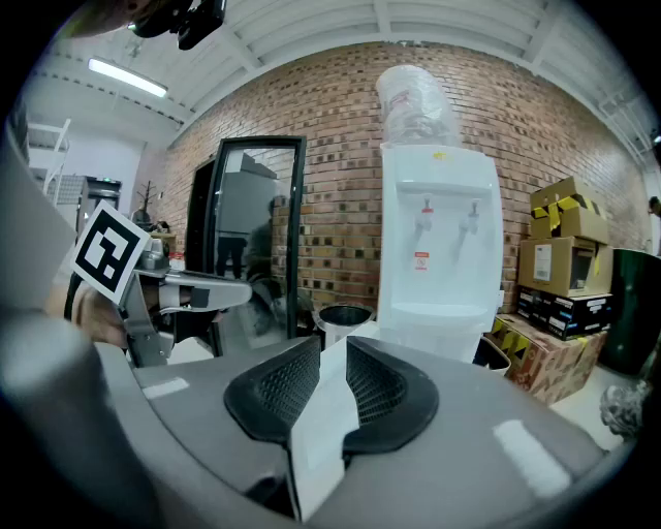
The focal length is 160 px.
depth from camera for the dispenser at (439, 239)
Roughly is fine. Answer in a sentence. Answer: I'd estimate 32 cm.
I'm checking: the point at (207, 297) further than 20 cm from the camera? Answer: no
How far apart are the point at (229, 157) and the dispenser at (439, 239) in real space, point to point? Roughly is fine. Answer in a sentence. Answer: It's about 81 cm.
